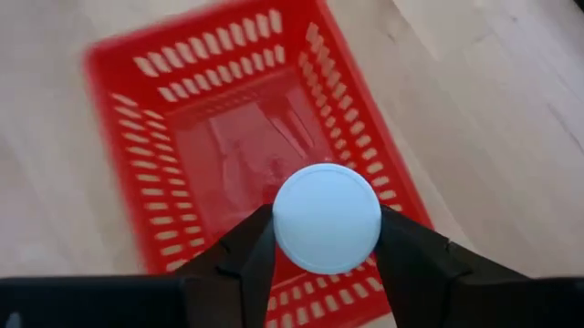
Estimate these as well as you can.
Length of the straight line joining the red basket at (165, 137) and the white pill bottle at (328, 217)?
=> About 0.122 meters
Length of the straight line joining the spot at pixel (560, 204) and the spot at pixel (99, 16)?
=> About 0.321 meters
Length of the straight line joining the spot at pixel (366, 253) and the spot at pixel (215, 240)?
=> About 0.103 meters
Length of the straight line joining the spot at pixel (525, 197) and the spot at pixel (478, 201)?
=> About 0.030 meters
